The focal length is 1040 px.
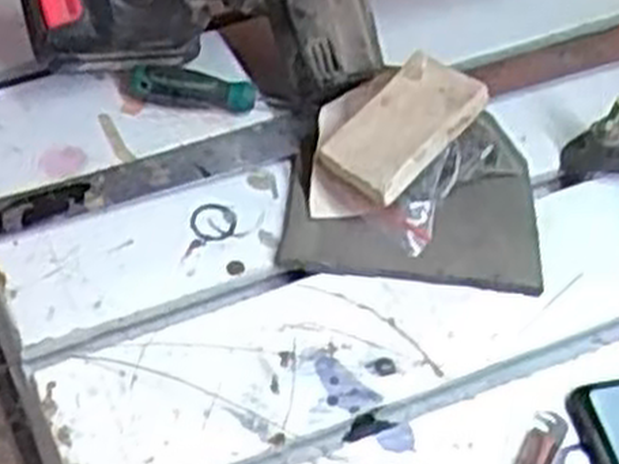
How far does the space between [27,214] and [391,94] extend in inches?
8.87

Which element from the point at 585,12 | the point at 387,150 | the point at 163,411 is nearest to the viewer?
the point at 163,411

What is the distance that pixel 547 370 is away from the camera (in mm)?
604

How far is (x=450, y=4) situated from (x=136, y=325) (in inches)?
13.54

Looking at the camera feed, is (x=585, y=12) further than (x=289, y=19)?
Yes

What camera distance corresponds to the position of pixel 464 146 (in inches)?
24.90

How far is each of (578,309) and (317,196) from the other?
0.16m

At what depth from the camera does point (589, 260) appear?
64.6cm

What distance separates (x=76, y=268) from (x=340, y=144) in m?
0.17

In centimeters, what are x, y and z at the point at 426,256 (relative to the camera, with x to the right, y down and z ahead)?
(6.7, 1.4, 62.3)

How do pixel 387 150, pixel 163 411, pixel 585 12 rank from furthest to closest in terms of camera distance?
pixel 585 12 > pixel 387 150 > pixel 163 411

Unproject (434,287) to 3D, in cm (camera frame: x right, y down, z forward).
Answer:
(7.1, 3.2, 62.1)

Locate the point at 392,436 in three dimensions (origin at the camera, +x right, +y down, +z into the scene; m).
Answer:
(0.043, 0.110, 0.573)

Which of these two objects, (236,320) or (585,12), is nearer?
(236,320)

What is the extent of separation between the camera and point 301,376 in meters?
0.58

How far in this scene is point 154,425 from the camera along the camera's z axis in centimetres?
55.2

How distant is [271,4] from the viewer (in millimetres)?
650

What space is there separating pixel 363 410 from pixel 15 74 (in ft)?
1.02

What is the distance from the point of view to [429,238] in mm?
623

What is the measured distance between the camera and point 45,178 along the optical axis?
624 millimetres

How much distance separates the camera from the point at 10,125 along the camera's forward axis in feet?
2.14

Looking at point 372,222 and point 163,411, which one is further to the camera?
point 372,222

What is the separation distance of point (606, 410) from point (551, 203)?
0.14 m
